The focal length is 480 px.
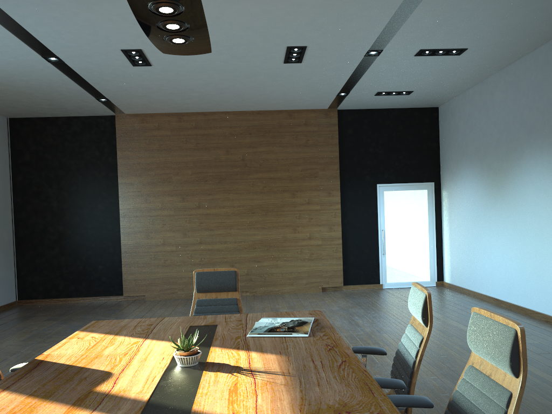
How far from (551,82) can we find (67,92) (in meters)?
7.16

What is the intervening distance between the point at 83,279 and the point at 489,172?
782 cm

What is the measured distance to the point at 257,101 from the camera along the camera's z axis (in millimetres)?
8808

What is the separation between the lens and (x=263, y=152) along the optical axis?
31.5 ft

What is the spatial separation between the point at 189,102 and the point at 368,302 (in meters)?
4.84

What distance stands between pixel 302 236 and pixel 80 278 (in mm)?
4522

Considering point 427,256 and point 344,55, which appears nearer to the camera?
point 344,55

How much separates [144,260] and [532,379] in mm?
7208

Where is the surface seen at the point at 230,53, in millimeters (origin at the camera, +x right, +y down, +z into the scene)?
(-588, -2293, 6242)

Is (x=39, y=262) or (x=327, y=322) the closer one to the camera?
(x=327, y=322)

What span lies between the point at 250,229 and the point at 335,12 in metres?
5.22

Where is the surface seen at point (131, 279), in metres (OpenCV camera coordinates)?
(-2.87, 1.00, 9.51)

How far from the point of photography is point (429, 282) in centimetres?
994

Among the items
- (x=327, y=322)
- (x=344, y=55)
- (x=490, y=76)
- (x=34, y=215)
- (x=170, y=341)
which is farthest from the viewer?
(x=34, y=215)

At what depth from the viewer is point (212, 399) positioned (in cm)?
199

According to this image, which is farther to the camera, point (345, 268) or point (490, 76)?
point (345, 268)

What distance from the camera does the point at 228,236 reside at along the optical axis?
9.60 m

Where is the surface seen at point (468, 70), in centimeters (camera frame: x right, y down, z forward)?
(299, -245, 740)

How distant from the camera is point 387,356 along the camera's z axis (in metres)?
5.19

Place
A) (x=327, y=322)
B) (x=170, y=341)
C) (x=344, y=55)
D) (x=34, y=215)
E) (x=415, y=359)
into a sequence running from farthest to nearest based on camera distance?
(x=34, y=215) → (x=344, y=55) → (x=327, y=322) → (x=170, y=341) → (x=415, y=359)

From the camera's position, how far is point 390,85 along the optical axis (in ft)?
26.5

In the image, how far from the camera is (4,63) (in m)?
6.29

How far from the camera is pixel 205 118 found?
953cm
